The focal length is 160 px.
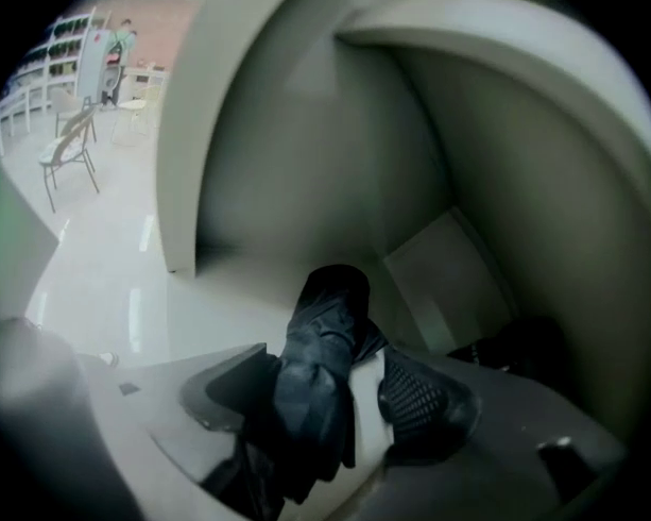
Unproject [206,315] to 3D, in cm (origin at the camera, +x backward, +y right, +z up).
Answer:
(-11.0, -9.7, -4.4)

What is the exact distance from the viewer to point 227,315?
0.12 meters

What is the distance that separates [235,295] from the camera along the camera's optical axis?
134 millimetres

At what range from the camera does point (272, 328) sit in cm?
13.6

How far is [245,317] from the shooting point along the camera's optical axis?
12.9 centimetres

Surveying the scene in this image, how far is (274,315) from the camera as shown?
0.14m

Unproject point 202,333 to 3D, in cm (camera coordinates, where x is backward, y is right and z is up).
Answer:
(-10.1, -9.6, -5.6)

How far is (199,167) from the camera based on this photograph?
56 mm

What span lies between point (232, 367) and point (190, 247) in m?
0.09

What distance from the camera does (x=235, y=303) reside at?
0.13 m

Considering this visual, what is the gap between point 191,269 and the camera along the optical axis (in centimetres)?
11.3

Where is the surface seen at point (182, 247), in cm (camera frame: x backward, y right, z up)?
(-9.2, -10.2, 1.0)

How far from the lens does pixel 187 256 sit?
10.1 centimetres

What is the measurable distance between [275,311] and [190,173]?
12.7 cm
